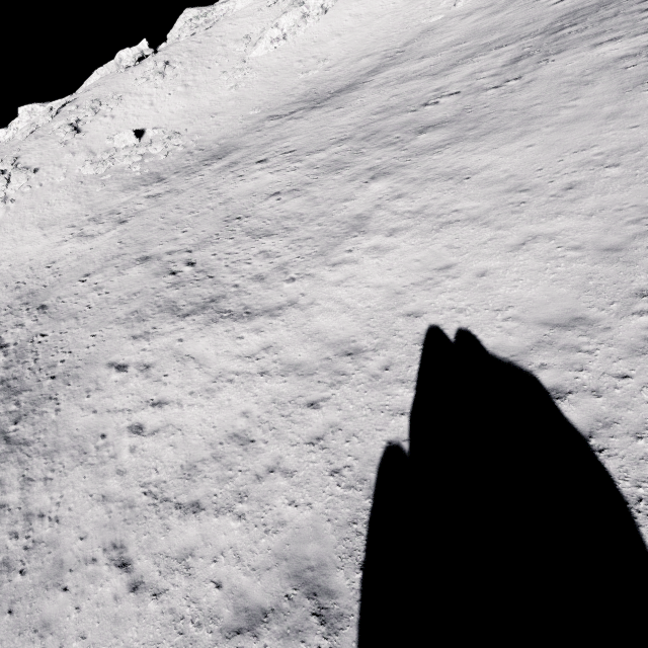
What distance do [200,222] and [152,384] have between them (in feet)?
36.2

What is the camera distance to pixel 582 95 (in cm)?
1293

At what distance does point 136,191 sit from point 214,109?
1368cm

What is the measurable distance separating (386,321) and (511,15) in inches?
1121

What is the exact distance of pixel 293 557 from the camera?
707 cm

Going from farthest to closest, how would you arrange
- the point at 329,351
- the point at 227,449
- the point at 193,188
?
the point at 193,188
the point at 329,351
the point at 227,449

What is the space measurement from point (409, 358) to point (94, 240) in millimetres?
24803

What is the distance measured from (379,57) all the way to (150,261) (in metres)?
28.0

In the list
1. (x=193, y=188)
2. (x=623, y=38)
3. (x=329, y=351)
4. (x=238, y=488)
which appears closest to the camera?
(x=238, y=488)

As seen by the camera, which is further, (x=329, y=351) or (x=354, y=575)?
(x=329, y=351)

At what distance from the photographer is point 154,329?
46.5 feet

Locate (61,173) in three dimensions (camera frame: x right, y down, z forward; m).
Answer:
(-26.41, -15.11, 32.56)

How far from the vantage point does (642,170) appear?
9625 millimetres

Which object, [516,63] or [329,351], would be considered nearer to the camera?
[329,351]

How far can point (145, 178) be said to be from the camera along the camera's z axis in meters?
29.0

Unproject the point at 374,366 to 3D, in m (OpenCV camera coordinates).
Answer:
(1.48, 1.24, 9.55)

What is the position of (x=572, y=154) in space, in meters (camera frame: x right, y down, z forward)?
(8.62, -5.88, 11.24)

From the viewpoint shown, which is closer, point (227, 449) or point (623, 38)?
point (227, 449)

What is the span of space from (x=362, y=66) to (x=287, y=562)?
121 ft

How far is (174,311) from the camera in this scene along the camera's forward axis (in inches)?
573

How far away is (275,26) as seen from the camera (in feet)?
122

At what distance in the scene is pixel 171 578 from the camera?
25.1ft

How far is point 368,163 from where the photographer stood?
16641 mm
